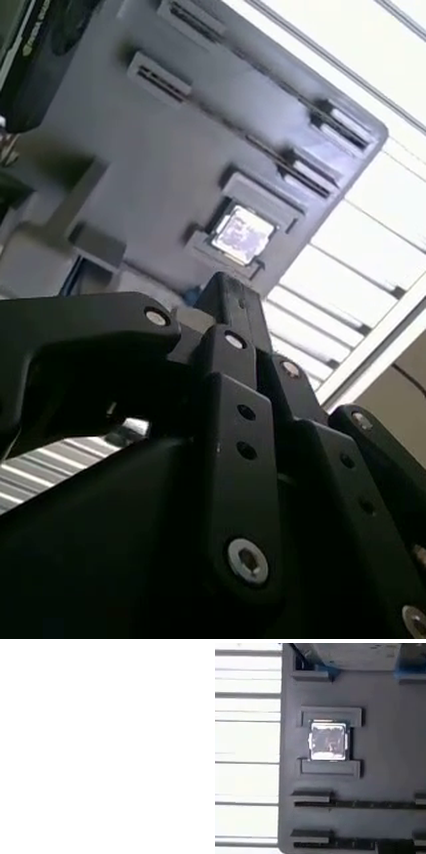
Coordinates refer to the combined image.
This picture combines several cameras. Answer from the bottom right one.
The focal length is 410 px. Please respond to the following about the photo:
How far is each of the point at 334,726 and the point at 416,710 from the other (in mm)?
76

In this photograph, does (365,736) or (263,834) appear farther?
(263,834)

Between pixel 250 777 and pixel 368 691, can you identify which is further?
pixel 250 777

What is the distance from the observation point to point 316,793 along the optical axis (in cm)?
36.7

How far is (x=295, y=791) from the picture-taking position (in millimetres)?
375

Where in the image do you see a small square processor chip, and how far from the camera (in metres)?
(327,740), 0.360 metres

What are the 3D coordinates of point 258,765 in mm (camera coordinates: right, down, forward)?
(-57, 16, 389)

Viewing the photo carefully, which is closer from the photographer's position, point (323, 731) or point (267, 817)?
point (323, 731)

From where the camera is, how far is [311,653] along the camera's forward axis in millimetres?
301

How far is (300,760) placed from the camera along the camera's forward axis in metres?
0.366

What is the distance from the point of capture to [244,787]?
0.392 m

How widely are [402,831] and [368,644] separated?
184mm

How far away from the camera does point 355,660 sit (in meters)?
0.316

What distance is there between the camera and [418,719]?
360 millimetres

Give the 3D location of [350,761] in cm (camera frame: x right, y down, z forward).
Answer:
(2.7, 1.1, 36.1)

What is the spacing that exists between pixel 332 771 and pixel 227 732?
107mm

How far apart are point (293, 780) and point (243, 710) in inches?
3.22

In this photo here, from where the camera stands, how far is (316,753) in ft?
1.185

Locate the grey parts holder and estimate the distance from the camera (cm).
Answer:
(377, 759), 36.6 cm
